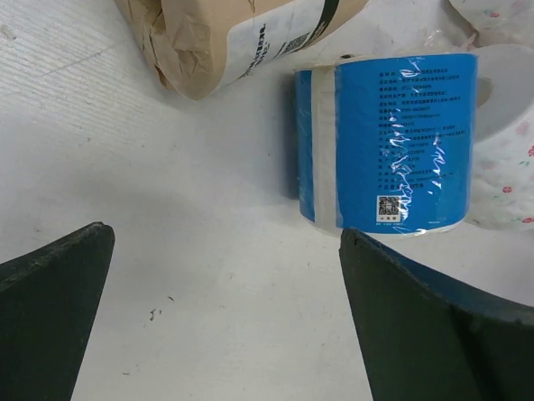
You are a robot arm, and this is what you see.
### Suppose the image were accidentally flipped horizontally. Would the pink-dotted roll located at 530,147 then show up to the right or left of the blue roll located at 389,143?
left

### If the blue roll located at 389,143 were mistakenly moved to exactly where the brown roll located at 244,13 is, would it shift to the left or right?
left

### Which horizontal direction in the image must a gripper holding the brown roll located at 244,13 go to deliver it to the pink-dotted roll located at 530,147, left or right?
right

### Which of the brown roll located at 244,13 or the pink-dotted roll located at 530,147 sits with a smaller gap to the image's upper border?
the brown roll

